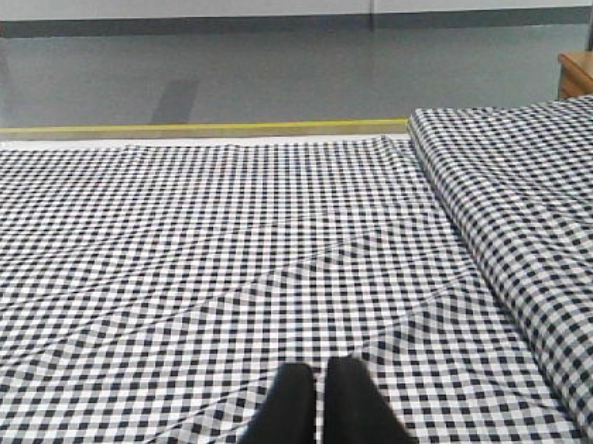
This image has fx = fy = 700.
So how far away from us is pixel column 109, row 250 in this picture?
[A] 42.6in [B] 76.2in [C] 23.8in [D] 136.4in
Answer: A
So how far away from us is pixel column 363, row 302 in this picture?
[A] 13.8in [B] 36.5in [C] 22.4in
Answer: B
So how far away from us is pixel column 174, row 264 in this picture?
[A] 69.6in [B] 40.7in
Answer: B
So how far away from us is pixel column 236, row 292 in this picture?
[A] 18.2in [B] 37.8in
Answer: B
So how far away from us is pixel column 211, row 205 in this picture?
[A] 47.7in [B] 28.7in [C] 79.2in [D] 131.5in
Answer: A
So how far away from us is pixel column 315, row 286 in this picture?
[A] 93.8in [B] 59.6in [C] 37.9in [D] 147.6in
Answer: C
